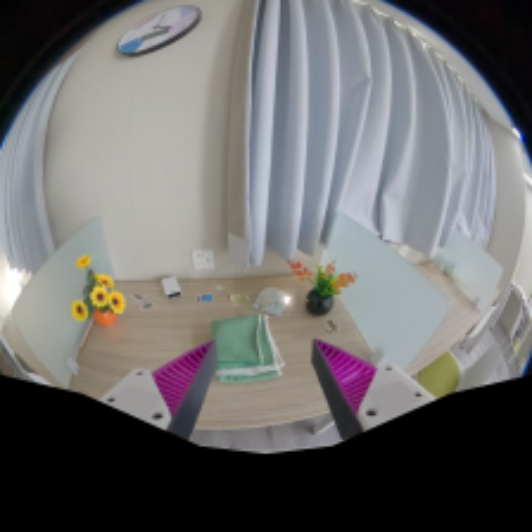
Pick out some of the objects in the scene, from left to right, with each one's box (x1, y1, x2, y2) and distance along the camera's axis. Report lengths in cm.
- yellow sunflower: [90, 287, 109, 309], 47.3 cm
- orange flower vase: [93, 309, 116, 328], 53.4 cm
- yellow sunflower: [95, 273, 114, 287], 53.2 cm
- yellow sunflower: [109, 292, 126, 314], 51.9 cm
- white box: [162, 276, 183, 297], 75.6 cm
- green folded cloth: [211, 314, 280, 382], 57.4 cm
- red and green plant: [287, 261, 359, 299], 68.7 cm
- black flower vase: [306, 290, 335, 316], 70.7 cm
- frosted glass divider: [321, 214, 449, 368], 48.8 cm

